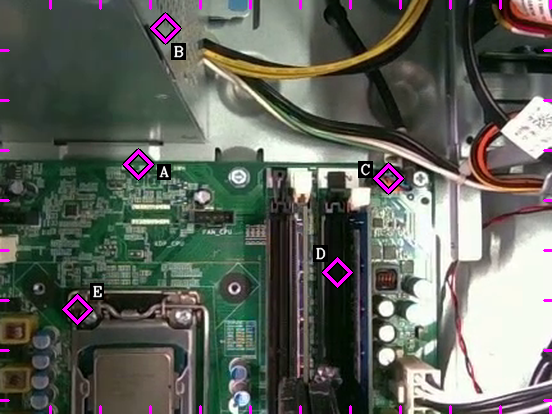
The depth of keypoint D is nineteen centimetres.
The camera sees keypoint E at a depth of nineteen centimetres.
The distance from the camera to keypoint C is twenty centimetres.
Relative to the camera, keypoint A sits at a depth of twenty centimetres.
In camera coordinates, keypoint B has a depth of eleven centimetres.
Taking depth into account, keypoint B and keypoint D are twelve centimetres apart.
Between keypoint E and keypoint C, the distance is thirteen centimetres.
